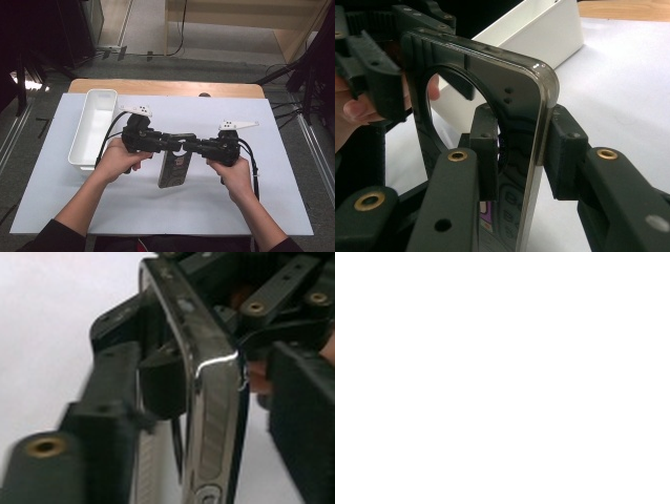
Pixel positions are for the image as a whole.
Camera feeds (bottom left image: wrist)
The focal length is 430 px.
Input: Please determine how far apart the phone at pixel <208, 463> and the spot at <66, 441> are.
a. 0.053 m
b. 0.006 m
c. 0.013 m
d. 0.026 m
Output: d. 0.026 m
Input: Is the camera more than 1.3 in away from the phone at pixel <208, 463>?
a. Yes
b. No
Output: a. Yes
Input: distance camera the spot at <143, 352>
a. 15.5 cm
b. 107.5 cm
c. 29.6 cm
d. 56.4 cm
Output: a. 15.5 cm
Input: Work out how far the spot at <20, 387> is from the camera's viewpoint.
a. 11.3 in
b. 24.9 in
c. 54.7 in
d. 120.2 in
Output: a. 11.3 in
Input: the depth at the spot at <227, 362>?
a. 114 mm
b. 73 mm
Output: b. 73 mm
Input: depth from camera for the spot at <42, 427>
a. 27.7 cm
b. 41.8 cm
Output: a. 27.7 cm
